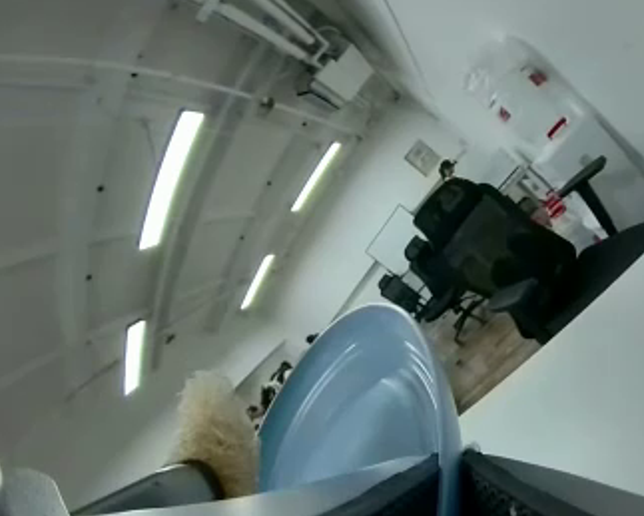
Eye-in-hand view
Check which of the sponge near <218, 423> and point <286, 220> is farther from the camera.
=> point <286, 220>
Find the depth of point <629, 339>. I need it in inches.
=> 7.6
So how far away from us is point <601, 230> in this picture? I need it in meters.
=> 0.913
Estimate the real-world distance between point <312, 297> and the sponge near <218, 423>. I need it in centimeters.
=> 554.3
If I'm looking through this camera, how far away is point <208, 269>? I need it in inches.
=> 197.8
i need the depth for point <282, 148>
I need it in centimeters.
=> 449.6
